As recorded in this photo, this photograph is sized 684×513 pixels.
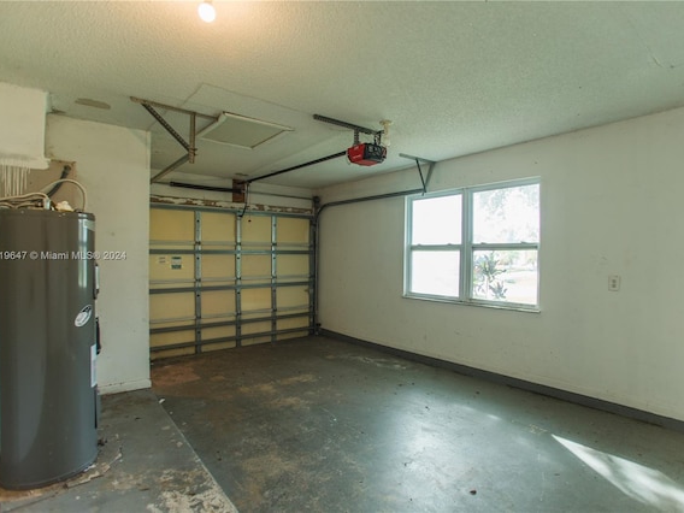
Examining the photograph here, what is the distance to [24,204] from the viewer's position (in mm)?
2299

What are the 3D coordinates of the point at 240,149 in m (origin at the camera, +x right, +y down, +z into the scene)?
(-1.05, -1.11, 3.95)

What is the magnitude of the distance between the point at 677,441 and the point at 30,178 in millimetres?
4971

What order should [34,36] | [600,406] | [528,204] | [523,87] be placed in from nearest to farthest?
[34,36] < [523,87] < [600,406] < [528,204]

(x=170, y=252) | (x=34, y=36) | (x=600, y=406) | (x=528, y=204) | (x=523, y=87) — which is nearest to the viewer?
(x=34, y=36)

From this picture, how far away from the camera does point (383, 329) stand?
16.9 feet

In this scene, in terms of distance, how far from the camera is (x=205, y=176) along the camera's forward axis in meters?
5.32

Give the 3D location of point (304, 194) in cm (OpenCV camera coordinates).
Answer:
(-62, -103, 627)

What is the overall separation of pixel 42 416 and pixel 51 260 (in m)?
0.83

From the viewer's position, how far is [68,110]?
2990 millimetres

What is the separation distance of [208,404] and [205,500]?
153 cm

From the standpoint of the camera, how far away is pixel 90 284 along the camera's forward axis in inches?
91.2

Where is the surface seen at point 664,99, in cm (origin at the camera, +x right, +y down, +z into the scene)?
(228, -111, 255)

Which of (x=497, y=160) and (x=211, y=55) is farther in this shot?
(x=497, y=160)

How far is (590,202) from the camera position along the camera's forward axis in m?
3.17

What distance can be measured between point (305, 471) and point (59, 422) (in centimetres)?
138

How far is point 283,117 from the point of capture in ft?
9.92

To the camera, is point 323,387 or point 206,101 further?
point 323,387

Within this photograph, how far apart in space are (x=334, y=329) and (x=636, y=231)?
166 inches

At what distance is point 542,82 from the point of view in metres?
2.33

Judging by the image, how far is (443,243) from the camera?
4431mm

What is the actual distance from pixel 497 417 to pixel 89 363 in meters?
2.94

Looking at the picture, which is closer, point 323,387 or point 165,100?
point 165,100
